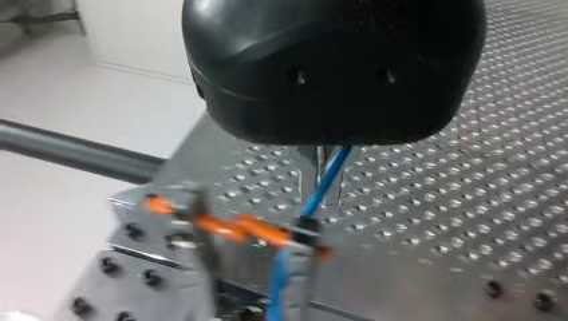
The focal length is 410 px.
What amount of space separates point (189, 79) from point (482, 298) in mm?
1573

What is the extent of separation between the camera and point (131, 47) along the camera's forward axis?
5.360 ft

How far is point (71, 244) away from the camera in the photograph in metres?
1.120

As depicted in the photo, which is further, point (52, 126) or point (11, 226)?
point (52, 126)

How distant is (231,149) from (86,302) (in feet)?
0.540

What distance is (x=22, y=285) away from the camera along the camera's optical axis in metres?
1.028

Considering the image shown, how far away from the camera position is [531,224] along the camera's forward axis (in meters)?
0.314

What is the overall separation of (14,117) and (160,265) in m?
1.538

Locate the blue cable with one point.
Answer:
(324, 187)

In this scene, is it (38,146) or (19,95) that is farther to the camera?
(19,95)

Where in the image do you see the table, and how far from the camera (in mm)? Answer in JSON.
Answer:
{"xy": [434, 221], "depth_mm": 310}

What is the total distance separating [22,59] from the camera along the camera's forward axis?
1.750m

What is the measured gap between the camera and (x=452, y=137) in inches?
15.31

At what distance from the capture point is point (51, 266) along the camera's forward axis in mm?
1068

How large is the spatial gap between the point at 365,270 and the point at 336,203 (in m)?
0.059

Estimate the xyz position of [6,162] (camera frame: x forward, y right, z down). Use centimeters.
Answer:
(132.2, -91.6, -3.4)

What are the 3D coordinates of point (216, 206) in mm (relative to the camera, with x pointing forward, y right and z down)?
(307, -54, 25)

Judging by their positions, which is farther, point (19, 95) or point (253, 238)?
point (19, 95)

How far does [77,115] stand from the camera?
1.498 meters
